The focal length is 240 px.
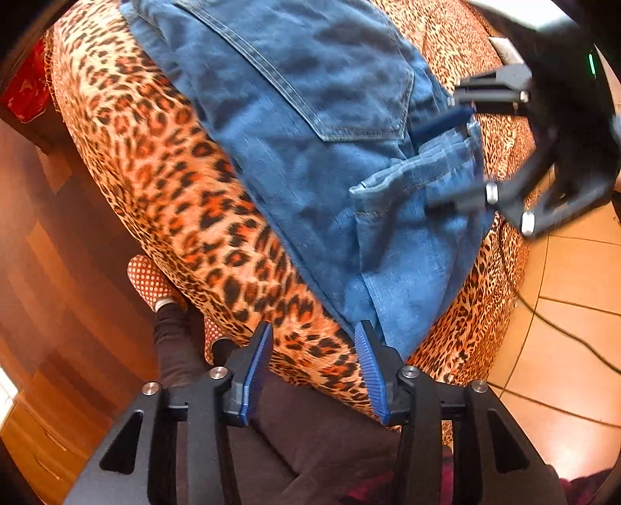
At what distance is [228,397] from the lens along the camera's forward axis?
72mm

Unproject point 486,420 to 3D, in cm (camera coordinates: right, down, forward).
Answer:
(5.8, 5.2, 5.0)

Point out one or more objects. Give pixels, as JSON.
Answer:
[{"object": "leg hems", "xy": [419, 175]}, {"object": "spotted slipper", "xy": [148, 280]}, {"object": "cable", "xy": [560, 329]}, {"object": "leopard-print bed cover", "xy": [167, 175]}]

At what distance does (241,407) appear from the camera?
6.9 cm

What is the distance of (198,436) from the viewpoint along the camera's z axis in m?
0.051

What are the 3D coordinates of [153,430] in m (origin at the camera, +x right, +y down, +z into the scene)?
(-0.049, 0.053, 0.049)

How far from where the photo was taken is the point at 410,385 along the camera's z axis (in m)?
0.073

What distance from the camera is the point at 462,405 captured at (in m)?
0.064

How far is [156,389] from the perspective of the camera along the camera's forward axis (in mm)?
66

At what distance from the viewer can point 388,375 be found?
81 mm

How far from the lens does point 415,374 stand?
77 mm
